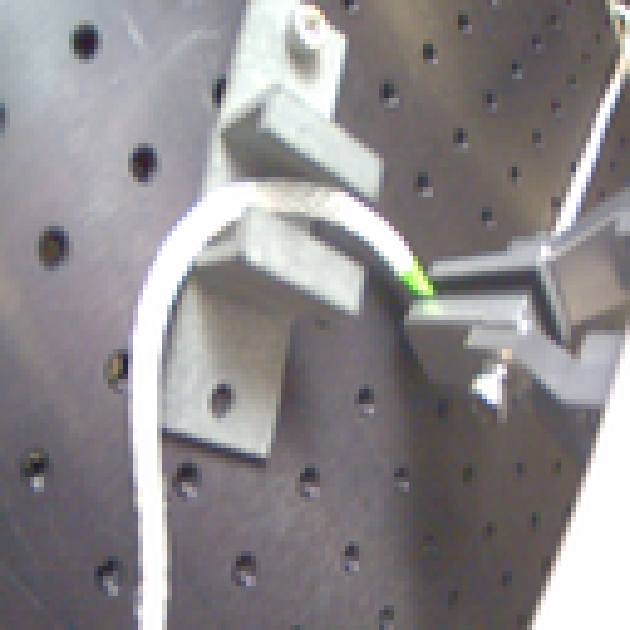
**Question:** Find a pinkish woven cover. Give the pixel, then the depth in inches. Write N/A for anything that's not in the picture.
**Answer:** N/A

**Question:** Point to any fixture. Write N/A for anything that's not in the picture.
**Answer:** (283,233)

